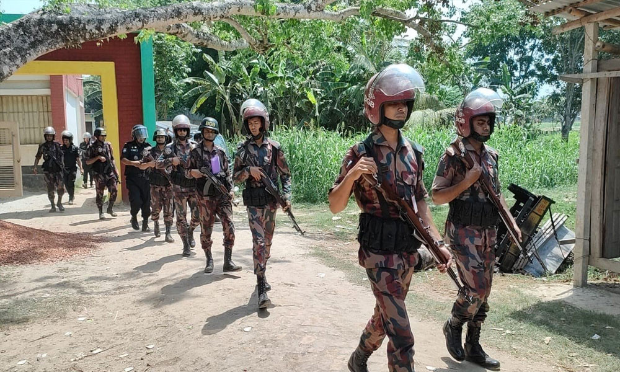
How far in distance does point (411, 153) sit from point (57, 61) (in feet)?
41.0

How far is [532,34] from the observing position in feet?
118

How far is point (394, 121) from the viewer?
328 centimetres

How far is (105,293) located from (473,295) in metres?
4.51

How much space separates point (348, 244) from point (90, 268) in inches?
169

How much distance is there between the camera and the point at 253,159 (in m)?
5.66

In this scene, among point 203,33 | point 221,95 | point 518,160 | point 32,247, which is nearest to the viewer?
point 32,247

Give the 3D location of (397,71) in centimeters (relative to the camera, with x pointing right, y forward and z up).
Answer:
(52, 325, 68)

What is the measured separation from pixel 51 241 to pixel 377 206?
7670mm

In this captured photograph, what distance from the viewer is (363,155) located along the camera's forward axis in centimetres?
325

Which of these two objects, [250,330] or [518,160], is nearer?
[250,330]

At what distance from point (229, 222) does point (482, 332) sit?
317cm

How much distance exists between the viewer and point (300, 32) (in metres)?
11.0

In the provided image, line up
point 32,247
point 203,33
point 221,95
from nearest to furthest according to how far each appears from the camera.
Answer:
point 32,247
point 203,33
point 221,95

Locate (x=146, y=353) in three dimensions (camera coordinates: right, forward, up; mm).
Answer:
(-1411, 4715, -1443)

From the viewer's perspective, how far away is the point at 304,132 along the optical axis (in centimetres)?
1609

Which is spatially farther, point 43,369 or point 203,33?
point 203,33

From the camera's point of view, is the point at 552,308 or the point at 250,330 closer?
the point at 250,330

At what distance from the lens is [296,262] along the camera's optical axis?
805 cm

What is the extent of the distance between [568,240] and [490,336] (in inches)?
114

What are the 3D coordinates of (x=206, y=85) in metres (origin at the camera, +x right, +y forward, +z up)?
(-4.69, 24.75, 4.55)

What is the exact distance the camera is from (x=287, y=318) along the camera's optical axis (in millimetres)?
5082

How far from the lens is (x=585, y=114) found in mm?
6648
